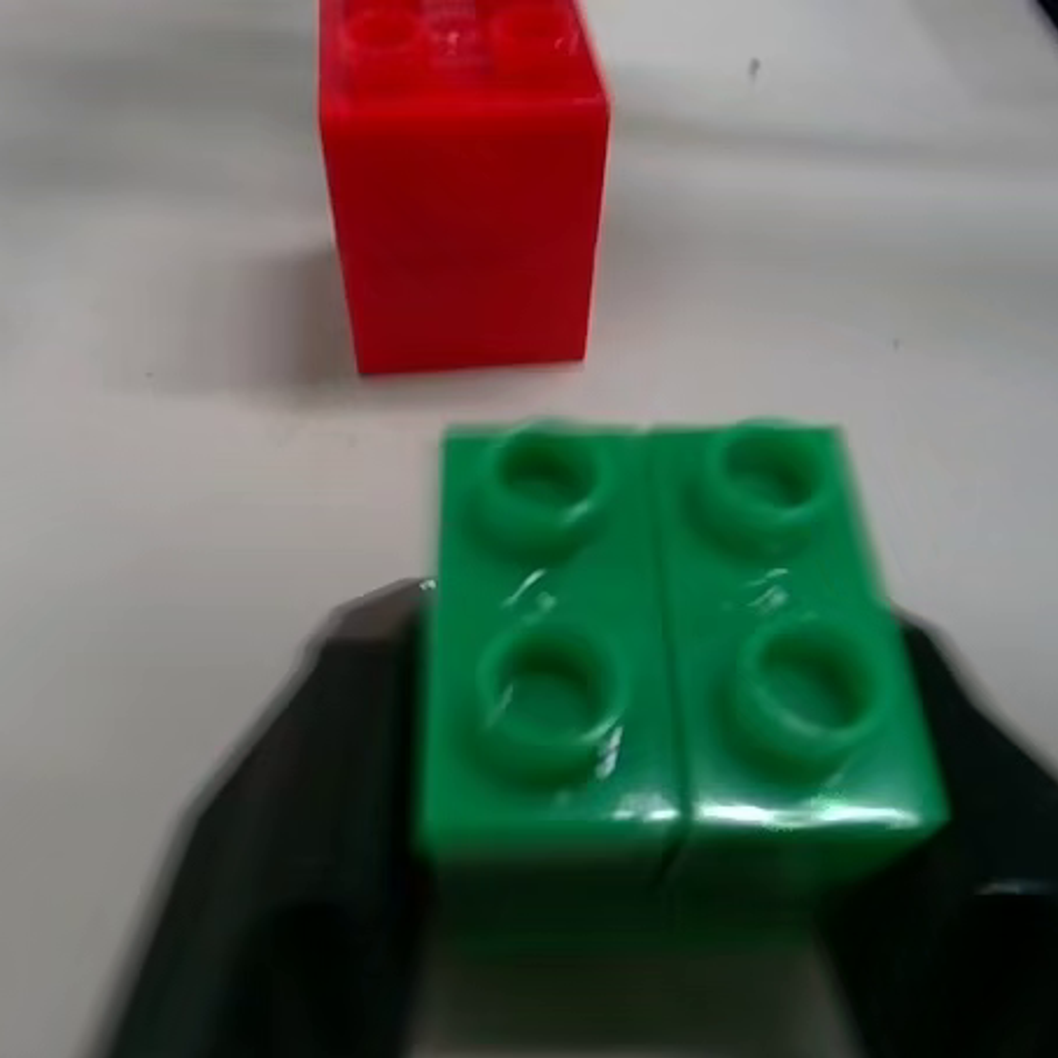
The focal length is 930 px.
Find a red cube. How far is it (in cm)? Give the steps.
Location: (462, 178)
Edge pixels: (329, 187), (602, 187)
Apparent size = 602 - 329 = 273 px
Actual size: about 3.0 cm
Depth = focal length * actual size / apparent size = 930 * 3.0 / 273 = 10.2 cm
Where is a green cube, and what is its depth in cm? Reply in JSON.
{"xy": [676, 651], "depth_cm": 6.7}
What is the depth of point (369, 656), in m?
0.08
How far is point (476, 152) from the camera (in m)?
0.10
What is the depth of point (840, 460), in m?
0.07
